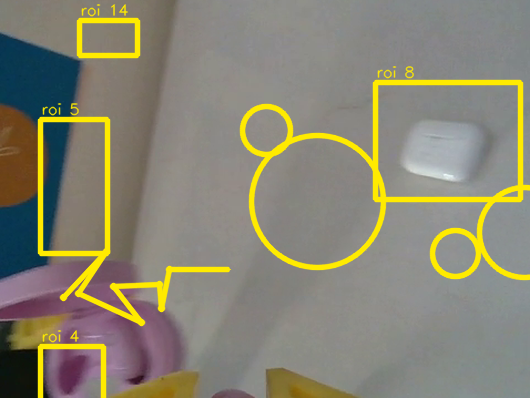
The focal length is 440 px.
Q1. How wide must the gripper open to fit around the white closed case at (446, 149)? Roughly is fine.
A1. 6 centimeters

